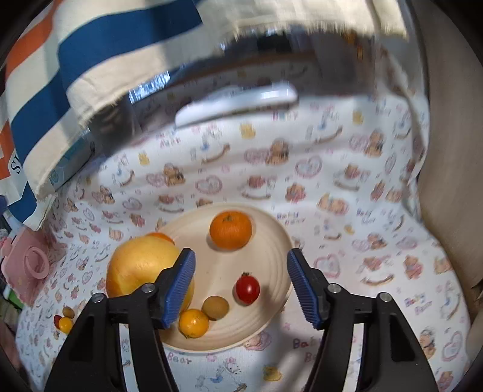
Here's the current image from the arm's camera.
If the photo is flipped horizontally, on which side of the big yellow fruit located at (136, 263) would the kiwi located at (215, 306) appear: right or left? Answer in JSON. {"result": "left"}
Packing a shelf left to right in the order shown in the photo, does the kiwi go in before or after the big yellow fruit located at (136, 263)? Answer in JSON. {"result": "after"}
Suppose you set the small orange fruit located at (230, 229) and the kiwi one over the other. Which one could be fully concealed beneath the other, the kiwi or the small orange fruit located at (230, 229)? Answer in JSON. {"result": "the kiwi"}
